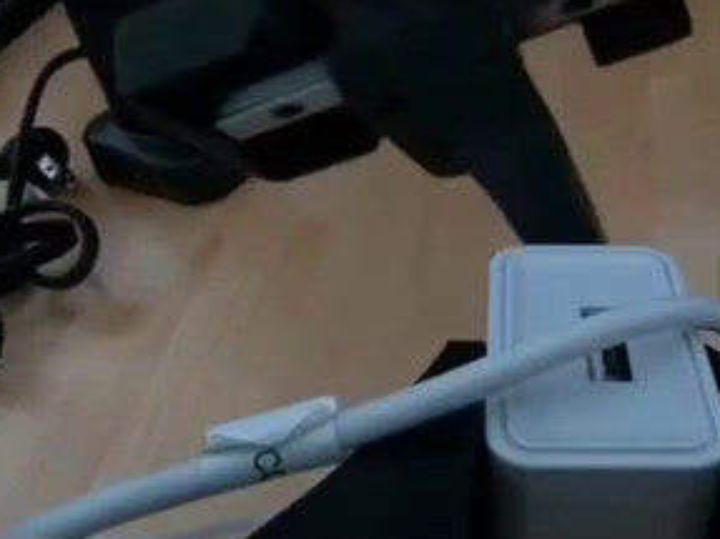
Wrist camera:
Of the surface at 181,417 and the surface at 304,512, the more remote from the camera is the surface at 181,417.
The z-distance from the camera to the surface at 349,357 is 11.2 in.
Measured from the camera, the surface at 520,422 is 3.2 in away.
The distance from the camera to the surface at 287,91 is 6.1 in.
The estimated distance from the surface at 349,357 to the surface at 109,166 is 6.4 in.
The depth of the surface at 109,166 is 15.0 in.
